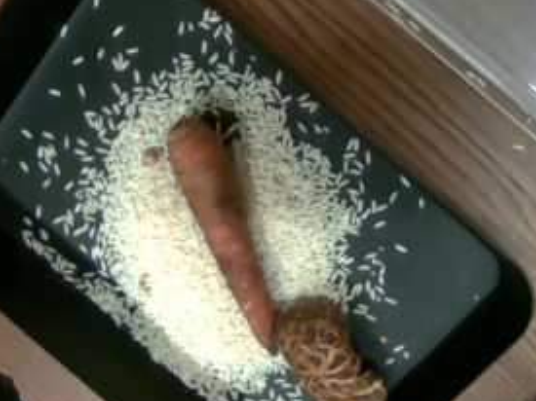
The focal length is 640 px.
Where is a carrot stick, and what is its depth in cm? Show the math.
Position in the image: (201, 164)
Opposite edges: (181, 121), (274, 319)
Size in the image = √((274 − 181)² + (319 − 121)²) = 219 px
Real size ≈ 10.7 cm
Depth = focal length × real size / size in the image = 640 × 10.7 / 219 = 31.3 cm
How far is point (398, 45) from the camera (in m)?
0.30
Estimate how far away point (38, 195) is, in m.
0.34
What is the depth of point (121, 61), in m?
0.32
